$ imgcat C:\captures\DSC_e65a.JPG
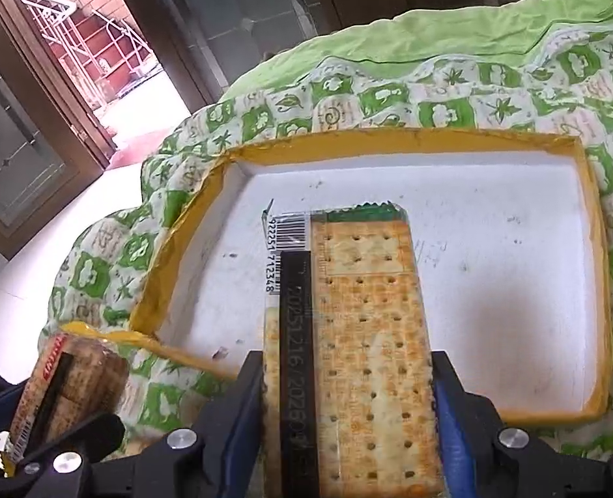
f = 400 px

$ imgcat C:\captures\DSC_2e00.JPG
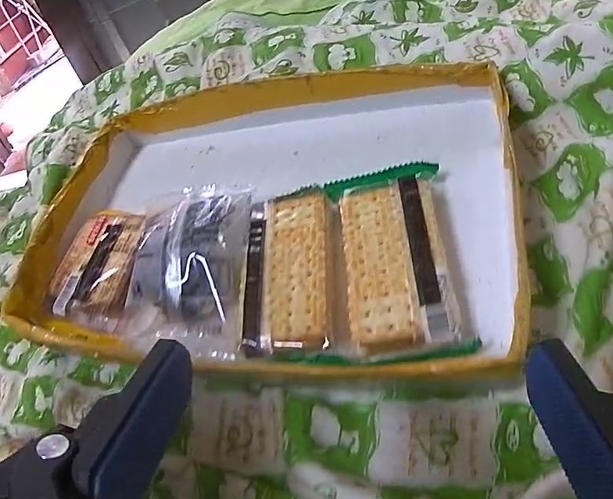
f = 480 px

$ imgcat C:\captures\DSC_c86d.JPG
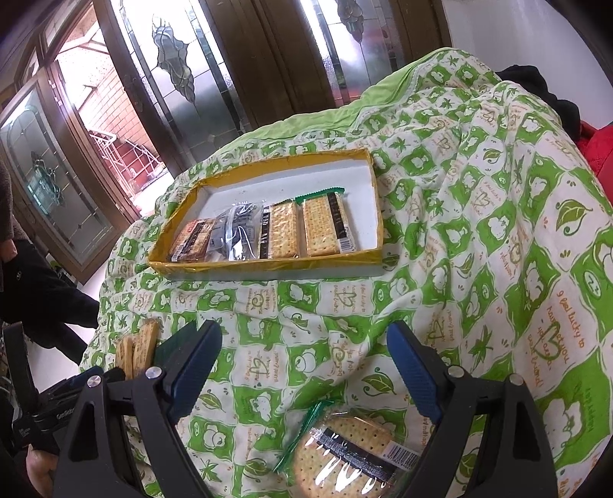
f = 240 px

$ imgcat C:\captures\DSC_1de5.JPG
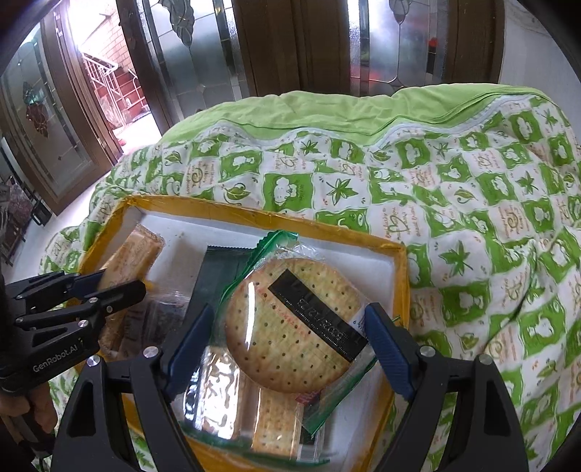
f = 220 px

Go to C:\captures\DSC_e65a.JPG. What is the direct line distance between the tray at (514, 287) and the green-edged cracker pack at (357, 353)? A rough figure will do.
16 centimetres
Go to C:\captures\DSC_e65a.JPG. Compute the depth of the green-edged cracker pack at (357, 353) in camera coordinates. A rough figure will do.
10 centimetres
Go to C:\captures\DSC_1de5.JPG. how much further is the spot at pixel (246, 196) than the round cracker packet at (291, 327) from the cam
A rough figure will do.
8 centimetres
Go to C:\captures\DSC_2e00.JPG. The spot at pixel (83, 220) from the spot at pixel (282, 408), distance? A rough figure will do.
22 centimetres
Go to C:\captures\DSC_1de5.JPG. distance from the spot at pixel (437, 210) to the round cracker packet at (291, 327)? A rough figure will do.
18 centimetres
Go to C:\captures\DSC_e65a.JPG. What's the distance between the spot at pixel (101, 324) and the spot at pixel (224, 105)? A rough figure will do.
27 centimetres
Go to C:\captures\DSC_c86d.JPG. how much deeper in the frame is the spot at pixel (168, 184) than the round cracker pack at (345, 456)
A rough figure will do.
224 centimetres
